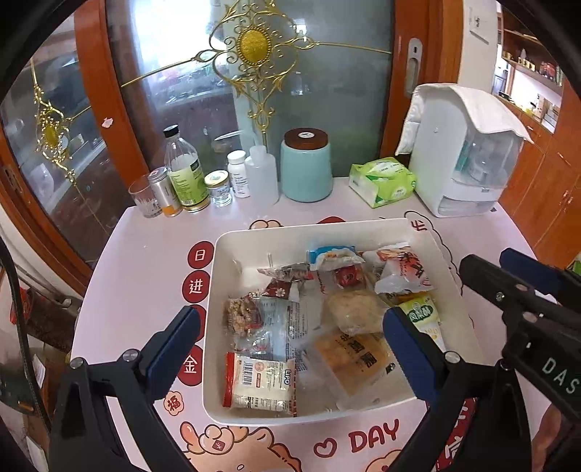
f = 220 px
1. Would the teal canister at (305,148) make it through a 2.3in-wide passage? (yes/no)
No
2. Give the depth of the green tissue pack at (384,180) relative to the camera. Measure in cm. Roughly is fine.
42
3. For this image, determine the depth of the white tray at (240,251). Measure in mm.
335
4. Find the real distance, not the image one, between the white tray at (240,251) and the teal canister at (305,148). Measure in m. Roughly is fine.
0.22
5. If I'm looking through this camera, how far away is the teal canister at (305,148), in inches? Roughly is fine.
15
